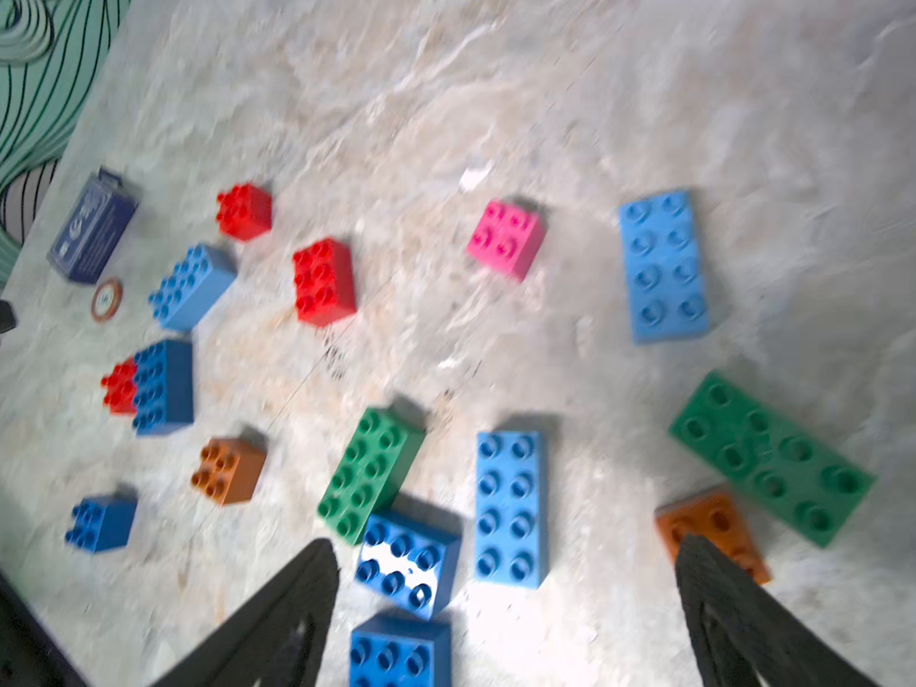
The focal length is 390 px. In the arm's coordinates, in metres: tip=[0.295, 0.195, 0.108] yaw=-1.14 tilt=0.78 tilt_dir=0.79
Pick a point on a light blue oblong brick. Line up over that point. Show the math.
Light blue oblong brick: at (510, 509)
Going straight down, the gripper lands at: (566, 504)
Gap right in the picture ≈ -0.023 m
Gap up in the picture ≈ -0.002 m
Picture right, in the arm's axes = (cos(yaw), sin(yaw)) = (cos(-1.14), sin(-1.14)) = (0.418, -0.909)
Picture up, in the arm's axes = (-sin(yaw), cos(yaw)) = (0.909, 0.418)
Move = gap right · picture right + gap up · picture up = -0.023 · (0.418, -0.909) + (-0.002) · (0.909, 0.418) = (-0.011, 0.020) m
Goal = tip + move = (0.295, 0.195) + (-0.011, 0.020) = (0.284, 0.215) m
Distance to move = √((-0.011)² + 0.020²) = 0.023 m
Lined up before moving (within 0.02 m)? 0.023 ≥ 0.02, so no
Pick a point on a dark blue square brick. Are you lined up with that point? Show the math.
Dark blue square brick: at (405, 559)
Going straight down, the gripper lands at: (566, 504)
Gap right in the picture ≈ -0.079 m
Gap up in the picture ≈ -0.026 m
Picture right, in the arm's axes = (cos(yaw), sin(yaw)) = (cos(-1.14), sin(-1.14)) = (0.418, -0.909)
Picture up, in the arm's axes = (-sin(yaw), cos(yaw)) = (0.909, 0.418)
Move = gap right · picture right + gap up · picture up = -0.079 · (0.418, -0.909) + (-0.026) · (0.909, 0.418) = (-0.057, 0.061) m
Goal = tip + move = (0.295, 0.195) + (-0.057, 0.061) = (0.238, 0.256) m
Distance to move = √((-0.057)² + 0.061²) = 0.083 m
Lined up (within 0.02 m)? 0.083 ≥ 0.02, so no
